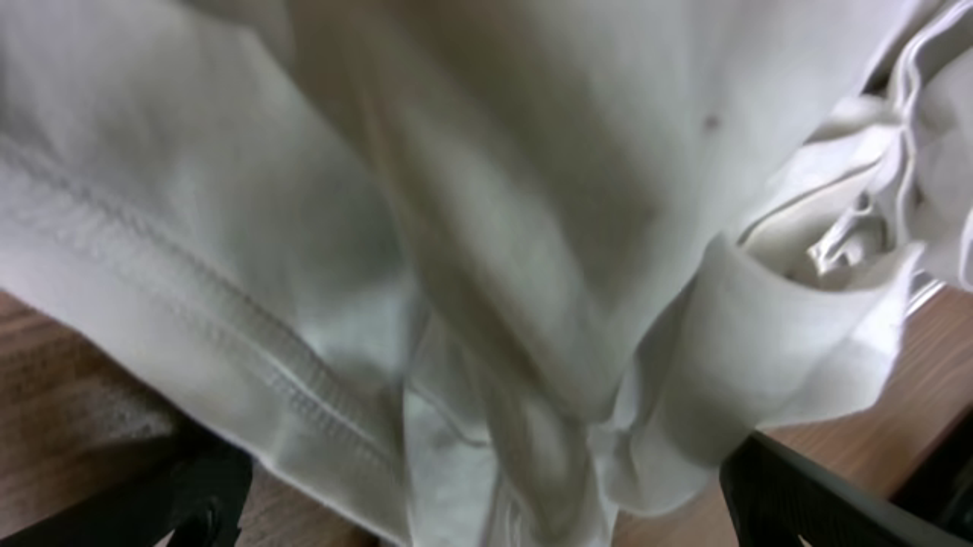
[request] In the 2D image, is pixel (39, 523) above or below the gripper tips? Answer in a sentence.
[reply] In the 2D image, pixel (39, 523) is below the gripper tips.
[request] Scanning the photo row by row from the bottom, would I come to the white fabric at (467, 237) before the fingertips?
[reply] No.
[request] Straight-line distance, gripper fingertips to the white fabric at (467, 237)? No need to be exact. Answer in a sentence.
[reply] The white fabric at (467, 237) sits 0.04 m from the gripper's fingertips.
